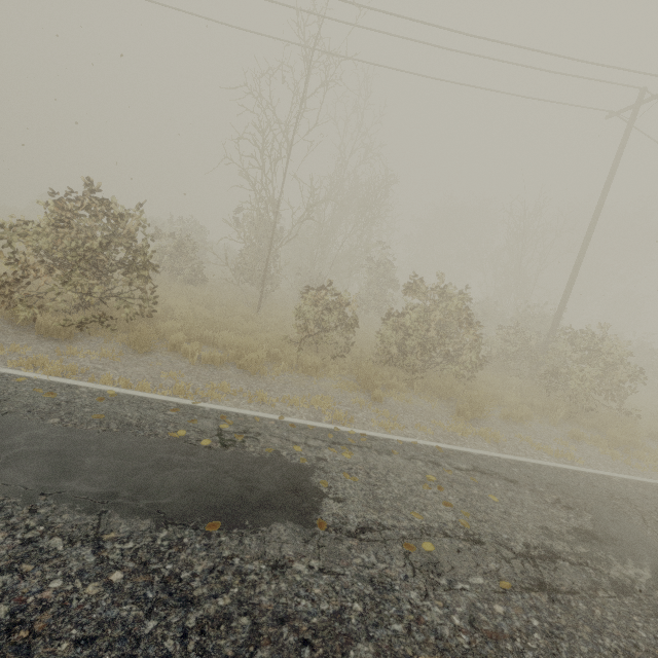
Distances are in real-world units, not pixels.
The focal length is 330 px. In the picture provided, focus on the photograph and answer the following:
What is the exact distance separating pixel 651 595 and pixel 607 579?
1.48 ft

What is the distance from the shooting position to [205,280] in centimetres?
1633

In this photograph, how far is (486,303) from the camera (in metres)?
22.9

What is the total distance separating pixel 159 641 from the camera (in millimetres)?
2189

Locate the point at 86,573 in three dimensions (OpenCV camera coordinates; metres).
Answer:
(-1.83, 1.84, 2.48)

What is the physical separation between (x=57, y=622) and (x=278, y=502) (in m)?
1.95

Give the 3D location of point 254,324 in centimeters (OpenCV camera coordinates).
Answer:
(-242, -15, 1068)

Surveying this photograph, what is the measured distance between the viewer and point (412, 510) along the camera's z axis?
4.11 meters

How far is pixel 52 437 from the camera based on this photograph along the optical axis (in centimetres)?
382

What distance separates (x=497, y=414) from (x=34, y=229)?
12.0 metres

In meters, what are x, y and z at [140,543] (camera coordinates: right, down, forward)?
(-1.61, 1.83, 2.81)

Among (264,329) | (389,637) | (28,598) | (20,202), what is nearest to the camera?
(28,598)

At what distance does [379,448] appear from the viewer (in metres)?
5.49

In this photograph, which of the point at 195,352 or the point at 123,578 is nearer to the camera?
the point at 123,578

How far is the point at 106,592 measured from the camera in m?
2.39

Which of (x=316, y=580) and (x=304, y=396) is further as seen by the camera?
(x=304, y=396)

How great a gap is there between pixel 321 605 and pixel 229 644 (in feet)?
2.46

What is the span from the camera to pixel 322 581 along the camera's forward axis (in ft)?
9.46

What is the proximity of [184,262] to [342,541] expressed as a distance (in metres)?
15.1

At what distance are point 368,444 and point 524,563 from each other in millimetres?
2500

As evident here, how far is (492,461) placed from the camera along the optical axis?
6098mm

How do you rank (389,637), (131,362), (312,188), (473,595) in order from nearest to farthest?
(389,637) → (473,595) → (131,362) → (312,188)

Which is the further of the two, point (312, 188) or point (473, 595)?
point (312, 188)
